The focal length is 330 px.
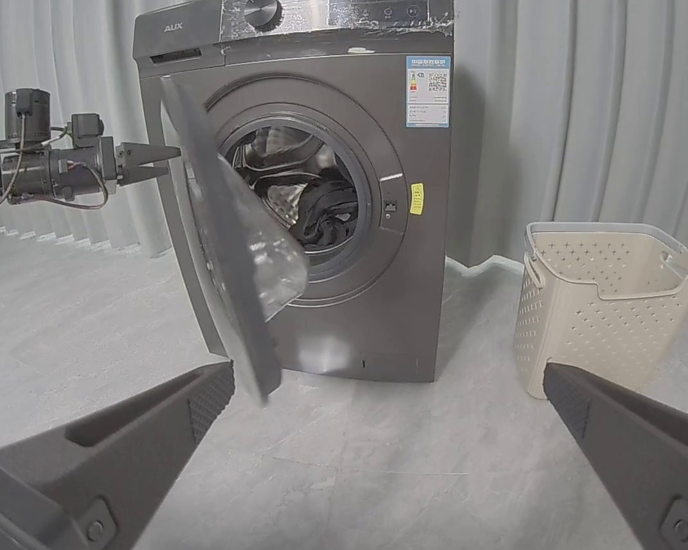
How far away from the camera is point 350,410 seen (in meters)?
0.769

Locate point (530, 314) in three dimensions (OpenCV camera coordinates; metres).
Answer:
(0.407, 0.102, 0.686)

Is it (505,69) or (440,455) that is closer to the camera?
(440,455)

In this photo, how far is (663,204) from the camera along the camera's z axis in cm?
90.7

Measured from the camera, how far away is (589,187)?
945 millimetres

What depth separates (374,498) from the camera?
1.939ft

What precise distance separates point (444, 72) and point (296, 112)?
0.819 feet

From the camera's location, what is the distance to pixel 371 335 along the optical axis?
73.1 centimetres

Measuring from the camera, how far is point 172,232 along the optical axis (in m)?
0.709

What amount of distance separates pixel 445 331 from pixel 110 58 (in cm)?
152.3

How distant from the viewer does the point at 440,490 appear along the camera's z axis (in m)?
0.585

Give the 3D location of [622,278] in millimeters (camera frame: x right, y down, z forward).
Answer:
(733, 46, 722)

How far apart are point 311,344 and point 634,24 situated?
4.434 feet

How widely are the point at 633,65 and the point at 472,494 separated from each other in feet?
4.177

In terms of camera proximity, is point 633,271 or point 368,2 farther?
point 633,271

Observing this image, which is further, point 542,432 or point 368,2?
point 542,432

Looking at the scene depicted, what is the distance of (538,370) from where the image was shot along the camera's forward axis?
26.14 inches

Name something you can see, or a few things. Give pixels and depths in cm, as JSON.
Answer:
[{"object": "clothes", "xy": [325, 212], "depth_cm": 72.1}]
